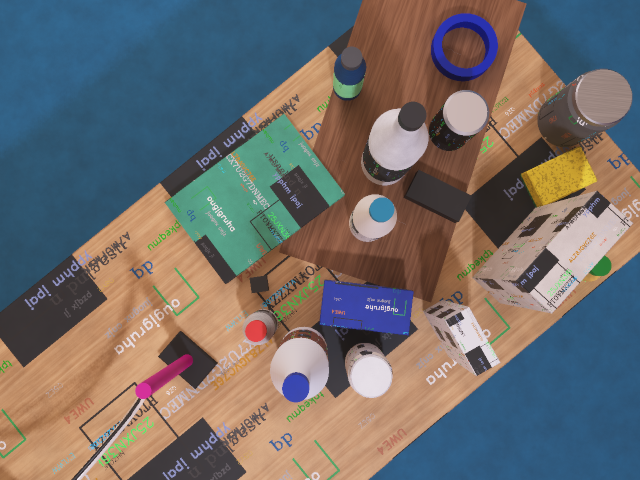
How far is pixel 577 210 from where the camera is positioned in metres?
0.76

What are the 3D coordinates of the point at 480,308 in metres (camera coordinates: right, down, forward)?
(0.257, 0.110, 0.959)

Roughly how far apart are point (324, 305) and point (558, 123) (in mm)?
444

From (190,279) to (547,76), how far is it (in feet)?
2.19

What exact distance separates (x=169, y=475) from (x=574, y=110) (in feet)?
2.70

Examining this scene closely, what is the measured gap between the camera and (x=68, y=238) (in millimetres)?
1627

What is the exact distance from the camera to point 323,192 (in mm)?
950

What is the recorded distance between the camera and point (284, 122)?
0.96 meters

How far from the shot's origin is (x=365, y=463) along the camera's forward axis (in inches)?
37.33

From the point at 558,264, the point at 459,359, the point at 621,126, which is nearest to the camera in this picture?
the point at 558,264

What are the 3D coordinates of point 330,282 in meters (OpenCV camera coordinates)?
(0.016, 0.063, 0.887)

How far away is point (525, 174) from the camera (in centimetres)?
94.3

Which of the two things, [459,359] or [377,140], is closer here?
[377,140]

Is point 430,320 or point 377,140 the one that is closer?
point 377,140

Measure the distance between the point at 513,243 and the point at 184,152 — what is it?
101.9 cm

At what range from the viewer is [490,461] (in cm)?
159.8

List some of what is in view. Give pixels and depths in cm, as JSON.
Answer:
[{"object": "book", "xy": [254, 198], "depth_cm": 95.0}, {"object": "bottle", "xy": [372, 218], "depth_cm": 74.7}]

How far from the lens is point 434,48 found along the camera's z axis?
3.130 ft
